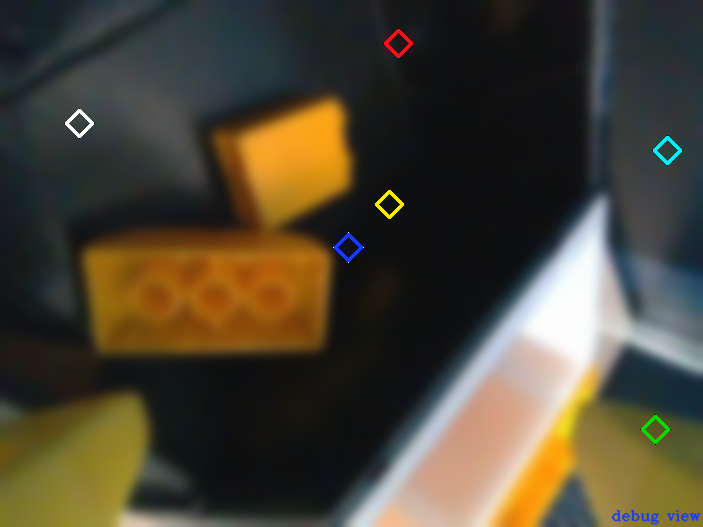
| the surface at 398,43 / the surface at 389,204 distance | 60 millimetres. |
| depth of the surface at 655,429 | 73 millimetres. |
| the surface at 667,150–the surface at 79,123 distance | 323 millimetres. |
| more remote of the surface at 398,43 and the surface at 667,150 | The surface at 667,150. |
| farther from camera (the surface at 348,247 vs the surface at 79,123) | The surface at 348,247. |
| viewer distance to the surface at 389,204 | 175 millimetres. |
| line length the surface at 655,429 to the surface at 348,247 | 113 millimetres. |
